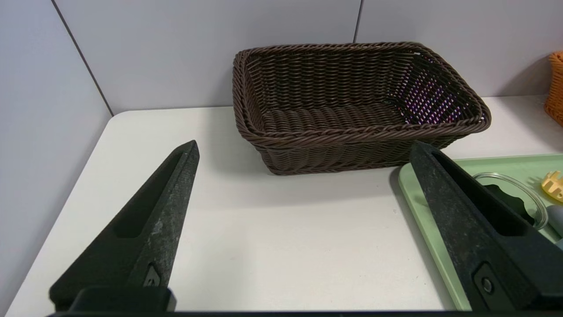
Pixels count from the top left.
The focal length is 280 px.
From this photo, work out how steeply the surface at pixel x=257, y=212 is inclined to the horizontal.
0°
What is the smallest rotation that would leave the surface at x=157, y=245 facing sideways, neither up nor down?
0°
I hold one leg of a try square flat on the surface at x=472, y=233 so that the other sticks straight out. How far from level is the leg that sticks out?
4°
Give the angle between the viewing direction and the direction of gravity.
43°
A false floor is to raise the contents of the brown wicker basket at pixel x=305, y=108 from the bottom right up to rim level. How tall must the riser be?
9 cm
